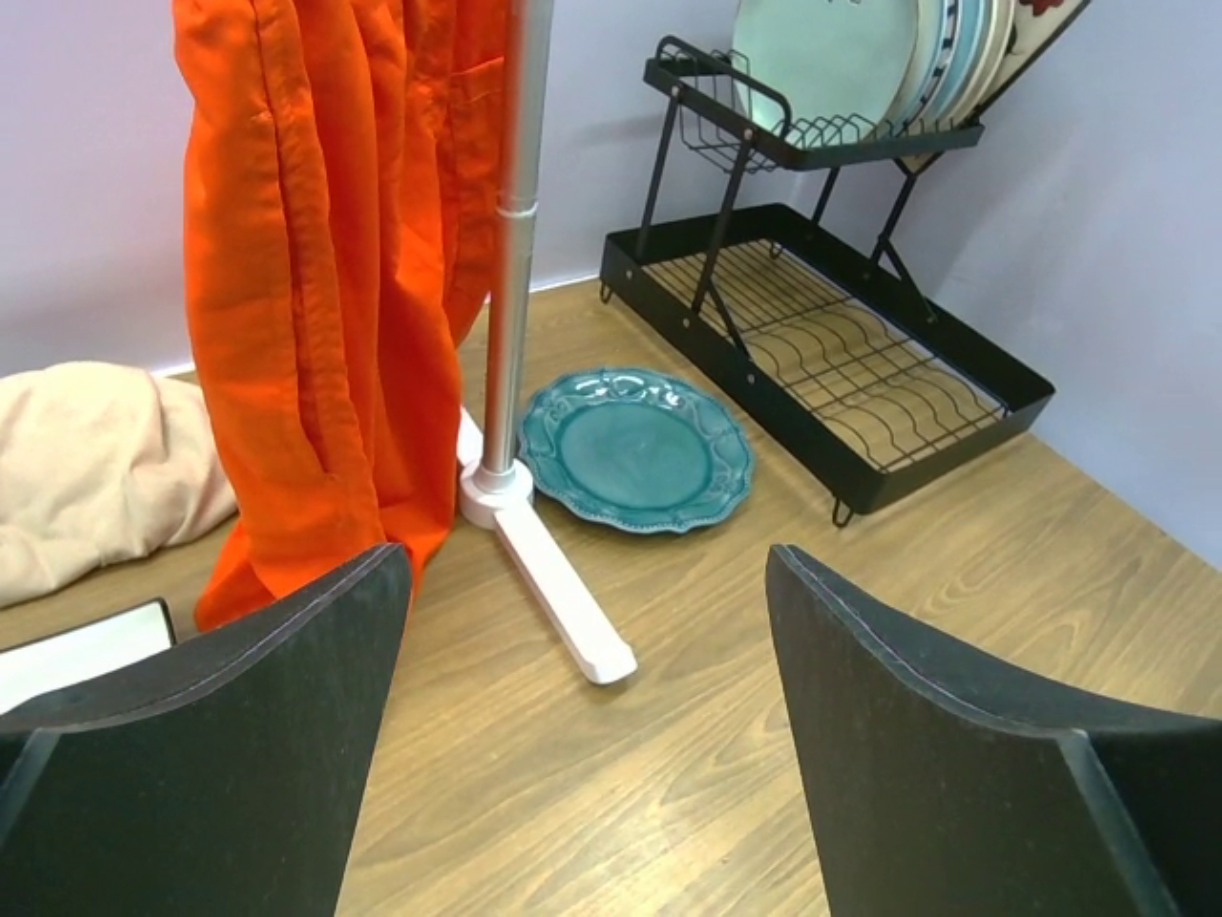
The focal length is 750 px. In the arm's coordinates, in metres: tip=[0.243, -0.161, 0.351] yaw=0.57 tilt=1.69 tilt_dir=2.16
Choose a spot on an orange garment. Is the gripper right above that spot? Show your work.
Orange garment: at (346, 144)
Spot straight below the gripper: below the picture
Gap right in the picture ≈ -0.086 m
Gap up in the picture ≈ 0.160 m
Picture right, in the arm's axes = (cos(yaw), sin(yaw)) = (cos(0.57), sin(0.57)) = (0.842, 0.540)
Picture up, in the arm's axes = (-sin(yaw), cos(yaw)) = (-0.540, 0.842)
Move = gap right · picture right + gap up · picture up = -0.086 · (0.842, 0.540) + 0.160 · (-0.540, 0.842) = (-0.159, 0.088) m
Target = tip + move = (0.243, -0.161) + (-0.159, 0.088) = (0.084, -0.073) m
Length of the move = √((-0.159)² + 0.088²) = 0.182 m
Lined up (within 0.02 m)? 0.182 ≥ 0.02, so no
